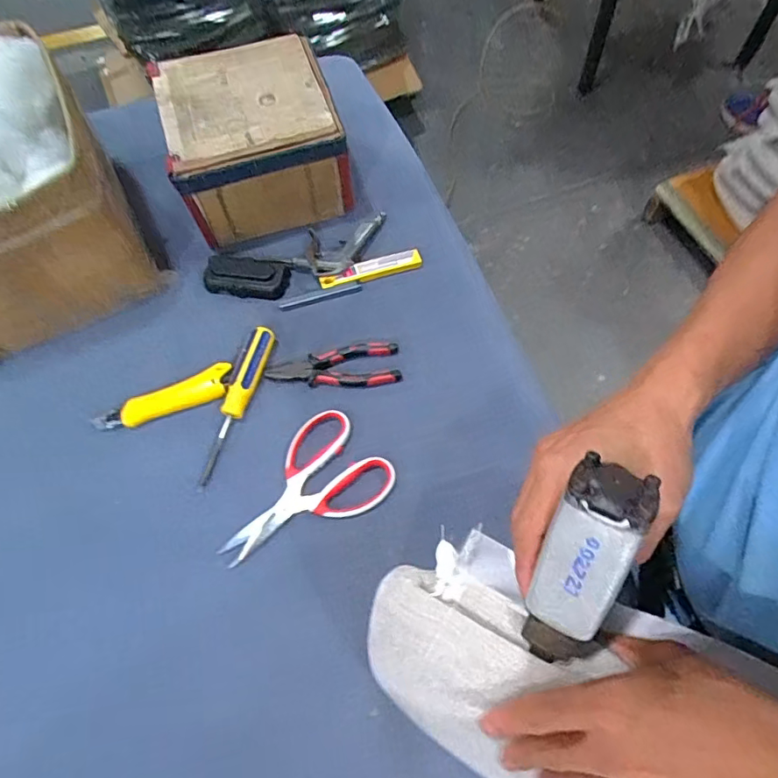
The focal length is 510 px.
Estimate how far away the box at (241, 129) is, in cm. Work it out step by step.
Opposite edges: (233, 47), (273, 234)
Physical size across the line of sight ~ 25.7 cm
Size in the image = sqrt((273 - 233)**2 + (234 - 47)**2) = 191 px
Distance = focal length * physical size / size in the image = 510 * 25.7 / 191 = 68.6 cm
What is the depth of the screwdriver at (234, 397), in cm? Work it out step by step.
Opposite edges: (267, 326), (200, 486)
Physical size across the line of sight ~ 19.6 cm
Size in the image = sqrt((267 - 200)**2 + (486 - 326)**2) = 173 px
Distance = focal length * physical size / size in the image = 510 * 19.6 / 173 = 57.8 cm
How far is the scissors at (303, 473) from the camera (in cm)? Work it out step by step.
Opposite edges: (219, 553), (351, 429)
Physical size across the line of sight ~ 18.8 cm
Size in the image = sqrt((351 - 219)**2 + (553 - 429)**2) = 181 px
Distance = focal length * physical size / size in the image = 510 * 18.8 / 181 = 53.0 cm
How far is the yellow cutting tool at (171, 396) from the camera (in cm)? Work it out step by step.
Opposite edges: (95, 424), (232, 368)
Physical size across the line of sight ~ 17.1 cm
Size in the image = sqrt((232 - 95)**2 + (424 - 368)**2) = 148 px
Distance = focal length * physical size / size in the image = 510 * 17.1 / 148 = 58.9 cm
